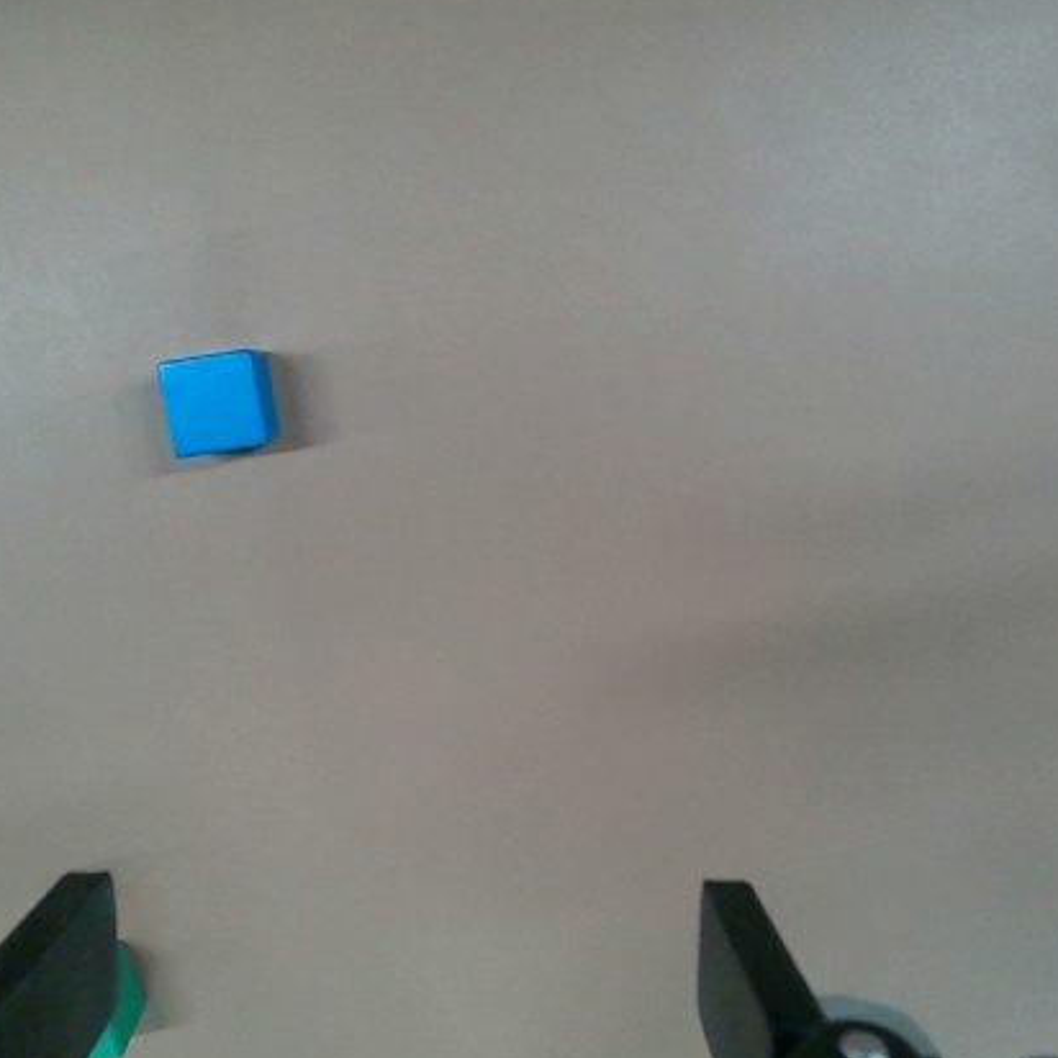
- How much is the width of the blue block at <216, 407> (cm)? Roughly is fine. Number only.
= 6
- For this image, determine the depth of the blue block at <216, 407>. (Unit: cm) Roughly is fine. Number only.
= 51
